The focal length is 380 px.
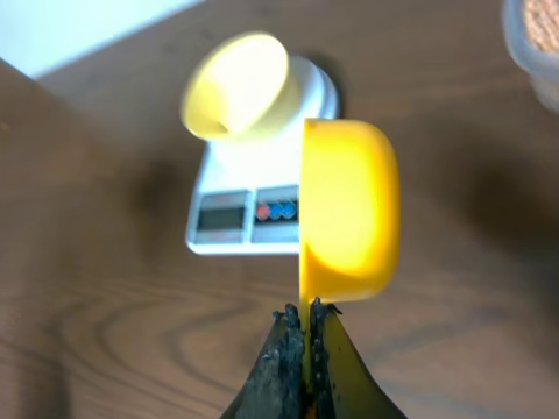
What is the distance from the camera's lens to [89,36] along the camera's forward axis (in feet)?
2.62

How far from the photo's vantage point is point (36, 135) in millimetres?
782

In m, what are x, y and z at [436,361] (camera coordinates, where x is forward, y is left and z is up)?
(0.250, -0.106, -0.103)

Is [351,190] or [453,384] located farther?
[453,384]

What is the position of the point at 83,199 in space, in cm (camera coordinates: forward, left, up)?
(57.6, 29.3, 1.5)

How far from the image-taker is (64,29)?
0.79m

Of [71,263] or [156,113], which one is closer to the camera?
[71,263]

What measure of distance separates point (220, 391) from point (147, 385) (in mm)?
88

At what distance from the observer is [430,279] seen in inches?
10.82

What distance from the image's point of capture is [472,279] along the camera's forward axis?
0.26m

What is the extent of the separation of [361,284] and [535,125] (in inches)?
10.44

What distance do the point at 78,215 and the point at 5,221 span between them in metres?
0.22

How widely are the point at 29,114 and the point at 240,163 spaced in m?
0.72

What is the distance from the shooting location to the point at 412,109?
1.134 feet

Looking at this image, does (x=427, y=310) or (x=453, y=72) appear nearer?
(x=427, y=310)

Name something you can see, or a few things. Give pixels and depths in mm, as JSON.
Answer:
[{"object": "bright yellow scoop", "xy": [348, 210], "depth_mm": 101}, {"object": "bowl", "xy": [239, 86], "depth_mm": 405}]

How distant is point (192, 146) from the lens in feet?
1.62

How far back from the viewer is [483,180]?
0.28m
